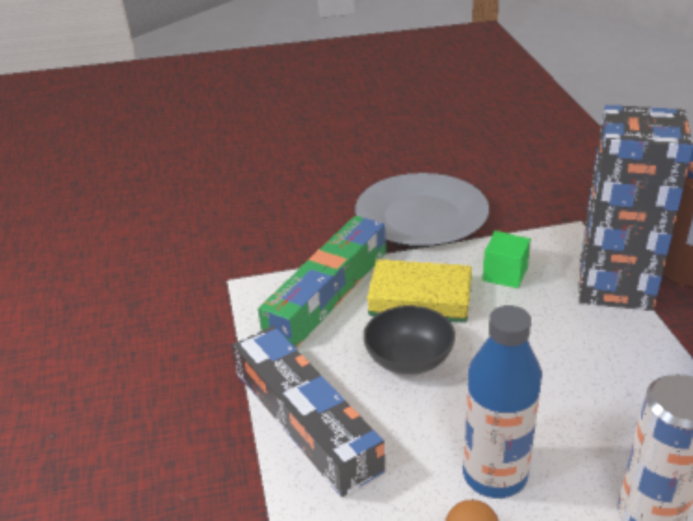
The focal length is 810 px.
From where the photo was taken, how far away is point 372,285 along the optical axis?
0.84 metres

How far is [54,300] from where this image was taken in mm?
900

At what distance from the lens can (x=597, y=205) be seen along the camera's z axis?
0.77m

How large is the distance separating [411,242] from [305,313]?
17.9 centimetres

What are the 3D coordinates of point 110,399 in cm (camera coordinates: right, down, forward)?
(-22.3, 13.1, 77.0)

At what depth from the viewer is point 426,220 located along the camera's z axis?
0.98 meters

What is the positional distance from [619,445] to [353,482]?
0.23m

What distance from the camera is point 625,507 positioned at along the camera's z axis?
60.6cm

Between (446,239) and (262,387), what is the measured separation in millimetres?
310

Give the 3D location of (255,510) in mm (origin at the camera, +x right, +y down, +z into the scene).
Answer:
(-75, 205, 654)

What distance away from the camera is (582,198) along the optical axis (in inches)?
39.95

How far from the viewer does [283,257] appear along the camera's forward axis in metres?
0.94

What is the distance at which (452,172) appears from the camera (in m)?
1.08
